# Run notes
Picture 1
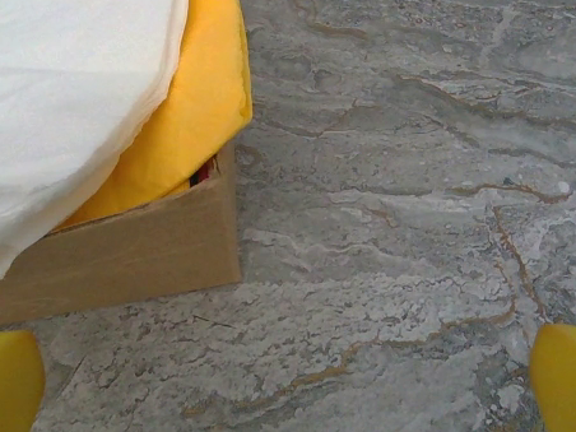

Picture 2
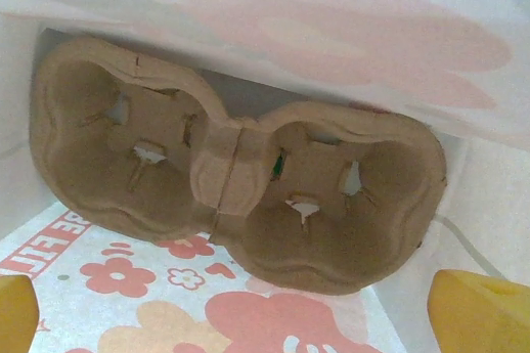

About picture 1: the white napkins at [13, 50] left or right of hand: left
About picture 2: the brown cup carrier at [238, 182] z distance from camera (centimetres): 19.9
